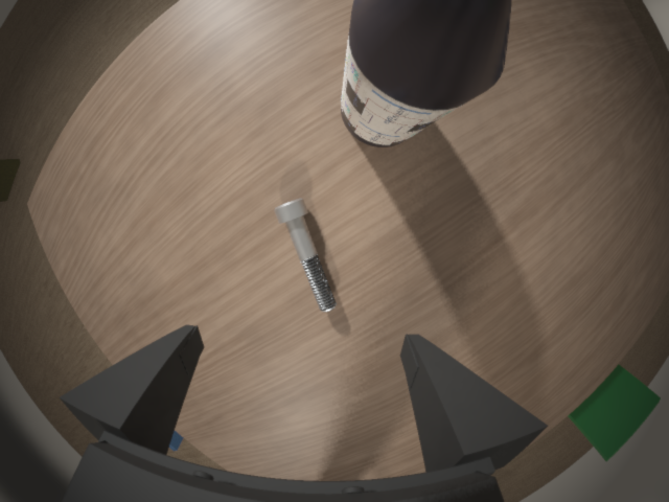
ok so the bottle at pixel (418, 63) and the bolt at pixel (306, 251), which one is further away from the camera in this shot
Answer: bolt
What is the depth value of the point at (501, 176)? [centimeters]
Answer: 21
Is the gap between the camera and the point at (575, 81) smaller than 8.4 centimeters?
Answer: No.
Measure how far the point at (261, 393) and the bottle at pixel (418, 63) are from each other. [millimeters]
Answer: 316
